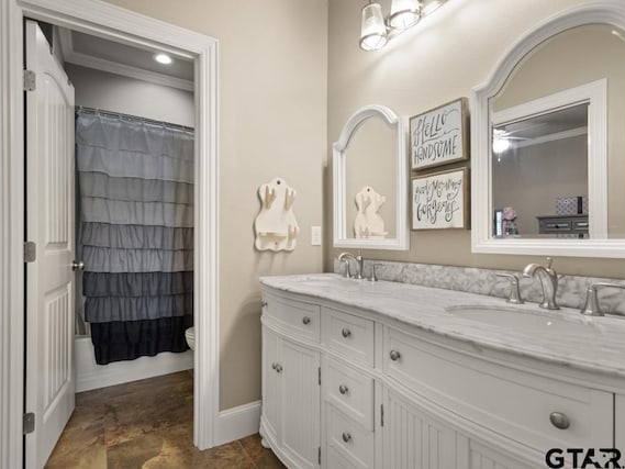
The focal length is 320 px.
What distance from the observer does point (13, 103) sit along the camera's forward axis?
1349mm

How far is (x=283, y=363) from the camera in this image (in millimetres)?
1529

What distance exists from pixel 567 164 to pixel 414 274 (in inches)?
29.7

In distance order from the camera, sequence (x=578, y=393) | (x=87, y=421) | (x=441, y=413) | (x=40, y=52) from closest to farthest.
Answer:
(x=578, y=393) < (x=441, y=413) < (x=40, y=52) < (x=87, y=421)

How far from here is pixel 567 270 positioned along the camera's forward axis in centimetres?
112

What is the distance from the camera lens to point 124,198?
98.3 inches

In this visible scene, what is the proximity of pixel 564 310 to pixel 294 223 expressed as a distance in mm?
1398

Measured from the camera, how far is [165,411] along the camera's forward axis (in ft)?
6.97

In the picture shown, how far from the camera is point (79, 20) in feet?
4.79

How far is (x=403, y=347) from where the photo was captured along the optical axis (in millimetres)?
970

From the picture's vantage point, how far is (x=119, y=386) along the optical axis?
2492 mm

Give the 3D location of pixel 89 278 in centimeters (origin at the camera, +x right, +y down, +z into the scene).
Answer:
(-169, 33, 239)

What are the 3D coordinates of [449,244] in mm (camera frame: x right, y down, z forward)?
(627, 45, 1494)

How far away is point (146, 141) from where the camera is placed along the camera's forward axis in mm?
2558

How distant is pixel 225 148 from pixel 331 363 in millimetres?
1277

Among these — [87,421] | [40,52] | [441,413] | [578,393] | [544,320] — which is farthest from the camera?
[87,421]

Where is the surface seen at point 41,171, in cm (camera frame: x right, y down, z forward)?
(-130, -30, 151)

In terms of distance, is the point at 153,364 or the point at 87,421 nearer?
the point at 87,421

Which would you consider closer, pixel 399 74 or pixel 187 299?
pixel 399 74

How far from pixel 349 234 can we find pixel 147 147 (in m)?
1.80

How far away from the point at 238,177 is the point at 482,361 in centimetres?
153

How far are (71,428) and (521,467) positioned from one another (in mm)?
2351
